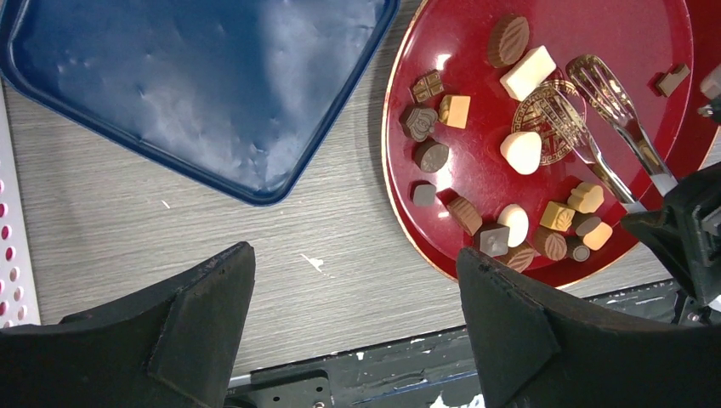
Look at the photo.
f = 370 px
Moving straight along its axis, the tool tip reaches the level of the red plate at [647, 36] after 214 mm.
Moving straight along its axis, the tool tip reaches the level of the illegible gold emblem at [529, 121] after 163 mm.
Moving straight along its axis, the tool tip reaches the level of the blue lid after 136 mm.
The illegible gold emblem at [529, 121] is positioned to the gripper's right.
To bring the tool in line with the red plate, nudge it right.
